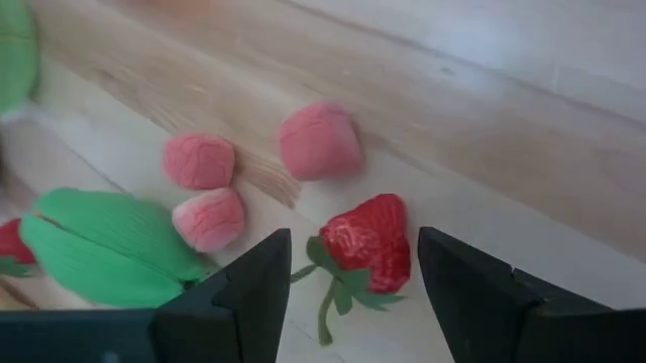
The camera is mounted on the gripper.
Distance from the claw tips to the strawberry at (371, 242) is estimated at 11 millimeters.
